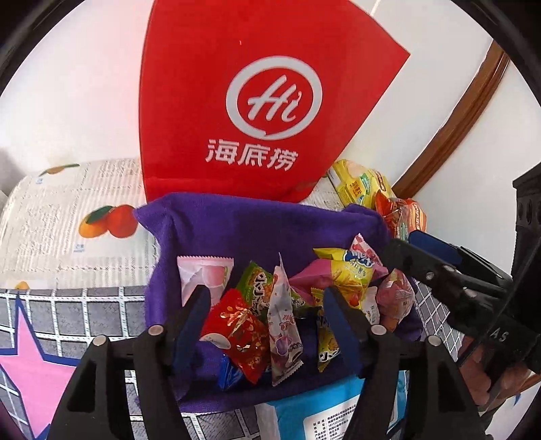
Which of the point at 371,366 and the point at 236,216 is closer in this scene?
the point at 371,366

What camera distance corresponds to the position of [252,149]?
194mm

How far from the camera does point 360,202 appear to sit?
13.24 inches

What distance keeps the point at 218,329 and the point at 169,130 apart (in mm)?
168

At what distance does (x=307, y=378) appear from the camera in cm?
17.0

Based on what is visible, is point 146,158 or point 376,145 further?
point 376,145

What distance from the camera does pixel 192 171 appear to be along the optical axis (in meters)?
0.199

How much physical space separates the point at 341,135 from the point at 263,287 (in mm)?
181

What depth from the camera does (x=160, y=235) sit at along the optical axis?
18.1 cm

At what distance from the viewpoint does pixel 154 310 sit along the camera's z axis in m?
0.142

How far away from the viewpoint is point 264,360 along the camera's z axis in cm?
14.9

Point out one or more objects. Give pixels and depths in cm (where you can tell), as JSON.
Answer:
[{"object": "pale pink packet", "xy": [204, 274], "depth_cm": 18.4}, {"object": "grey checked sheet", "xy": [68, 314]}, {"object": "bed cover", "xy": [50, 216]}, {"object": "red packet", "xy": [240, 332], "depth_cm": 14.6}, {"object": "light blue package", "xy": [324, 409], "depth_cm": 11.5}, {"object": "white wrapper", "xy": [282, 325], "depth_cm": 13.9}]

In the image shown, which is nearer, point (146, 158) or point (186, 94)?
point (186, 94)

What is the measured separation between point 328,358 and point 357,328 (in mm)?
139

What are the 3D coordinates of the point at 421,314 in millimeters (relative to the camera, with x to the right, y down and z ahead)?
(288, 148, 287)

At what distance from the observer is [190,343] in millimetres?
79

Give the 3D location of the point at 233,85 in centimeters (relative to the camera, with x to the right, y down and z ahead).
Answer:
(-2.6, -11.5, 12.8)

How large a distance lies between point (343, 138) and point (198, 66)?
0.169m
